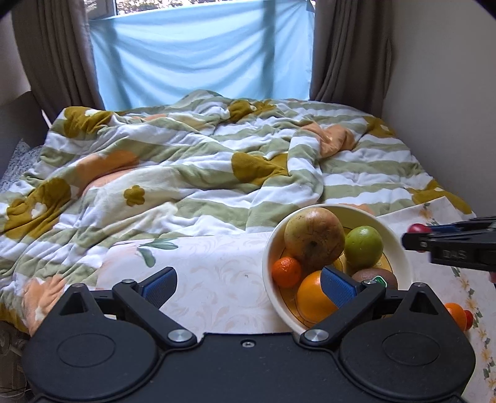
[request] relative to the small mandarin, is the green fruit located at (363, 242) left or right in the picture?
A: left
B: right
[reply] B
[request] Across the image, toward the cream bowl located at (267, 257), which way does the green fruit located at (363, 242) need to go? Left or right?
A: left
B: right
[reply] A
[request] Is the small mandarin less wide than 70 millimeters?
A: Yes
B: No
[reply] A
